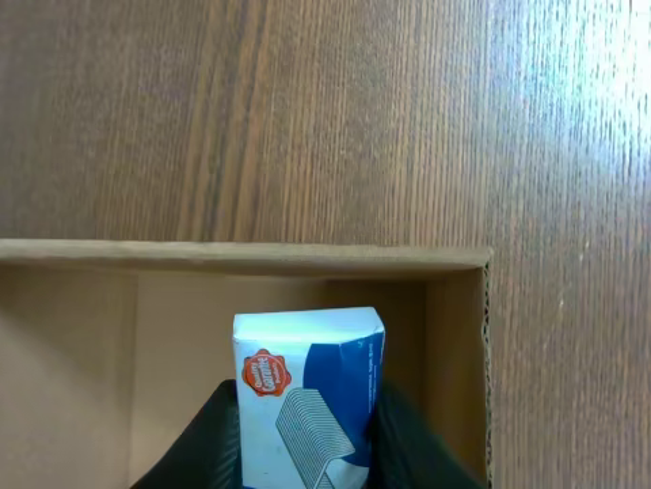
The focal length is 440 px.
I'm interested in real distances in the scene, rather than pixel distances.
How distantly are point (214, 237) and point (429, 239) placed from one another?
95 millimetres

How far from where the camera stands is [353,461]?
8.2cm

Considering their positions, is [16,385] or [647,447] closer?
[16,385]

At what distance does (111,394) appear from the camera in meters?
0.182

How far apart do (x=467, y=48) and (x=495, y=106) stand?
0.029m

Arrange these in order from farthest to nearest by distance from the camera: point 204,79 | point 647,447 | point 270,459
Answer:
point 204,79, point 647,447, point 270,459

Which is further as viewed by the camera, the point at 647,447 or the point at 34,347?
the point at 647,447

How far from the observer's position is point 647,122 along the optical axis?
0.184 metres

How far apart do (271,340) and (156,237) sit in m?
0.143

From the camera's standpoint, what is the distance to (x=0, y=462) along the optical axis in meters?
0.127

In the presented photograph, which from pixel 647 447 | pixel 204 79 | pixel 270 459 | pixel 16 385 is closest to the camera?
pixel 270 459

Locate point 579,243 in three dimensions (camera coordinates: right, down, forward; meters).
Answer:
(0.104, 0.000, 0.183)

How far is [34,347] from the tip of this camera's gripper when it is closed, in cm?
10.1

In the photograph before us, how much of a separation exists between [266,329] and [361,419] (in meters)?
0.024

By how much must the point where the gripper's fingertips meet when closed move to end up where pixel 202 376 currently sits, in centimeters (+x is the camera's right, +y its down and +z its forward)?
(-5.1, 2.5, 10.0)

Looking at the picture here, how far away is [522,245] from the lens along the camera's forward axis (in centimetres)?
18.5

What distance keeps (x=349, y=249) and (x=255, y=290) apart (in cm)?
11.3

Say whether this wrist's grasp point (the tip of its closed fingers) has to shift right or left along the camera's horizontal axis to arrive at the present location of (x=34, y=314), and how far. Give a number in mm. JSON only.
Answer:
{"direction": "left", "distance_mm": 91}

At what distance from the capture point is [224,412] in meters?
0.076

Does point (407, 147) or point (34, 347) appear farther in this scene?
point (407, 147)

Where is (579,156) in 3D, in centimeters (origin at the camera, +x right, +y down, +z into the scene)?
(10.6, -3.7, 18.6)

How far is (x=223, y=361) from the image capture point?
0.637 ft

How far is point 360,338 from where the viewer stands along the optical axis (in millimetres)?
82

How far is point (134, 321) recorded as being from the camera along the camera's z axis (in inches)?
7.89

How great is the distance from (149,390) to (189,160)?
0.107 metres

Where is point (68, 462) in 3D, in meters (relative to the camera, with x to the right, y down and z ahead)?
(-0.094, 0.080, 0.157)

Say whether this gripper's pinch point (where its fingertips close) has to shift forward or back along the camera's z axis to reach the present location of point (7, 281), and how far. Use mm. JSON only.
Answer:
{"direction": "forward", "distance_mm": 33}
